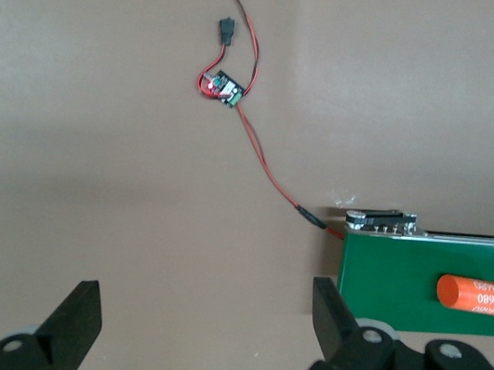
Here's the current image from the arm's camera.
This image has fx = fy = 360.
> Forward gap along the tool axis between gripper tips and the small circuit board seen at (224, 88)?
Around 385mm
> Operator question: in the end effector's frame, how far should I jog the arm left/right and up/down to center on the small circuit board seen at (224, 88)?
Left by 1mm, up by 121mm
